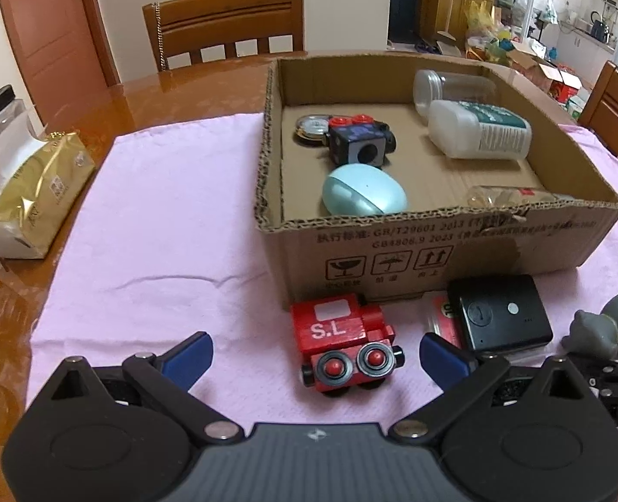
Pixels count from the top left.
Where in the image do you see the white bottle, and how far from the camera (in cm)? (x=480, y=131), 22.2 cm
Where in the image do you see the red toy train, and how far from the camera (in cm)? (x=346, y=345), 15.4 cm
Where in the image can you see a cardboard box? (x=406, y=245)
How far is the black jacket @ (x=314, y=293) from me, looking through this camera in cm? no black jacket in this image
